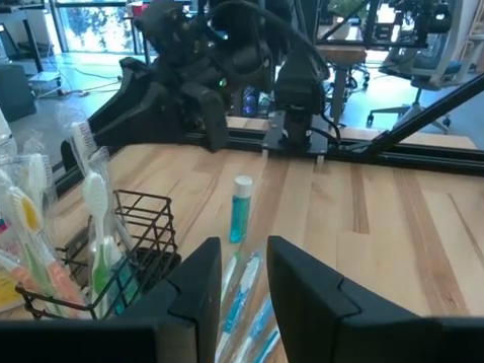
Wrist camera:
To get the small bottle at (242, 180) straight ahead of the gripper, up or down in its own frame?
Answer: down
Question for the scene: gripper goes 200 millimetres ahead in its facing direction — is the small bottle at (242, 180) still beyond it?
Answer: yes
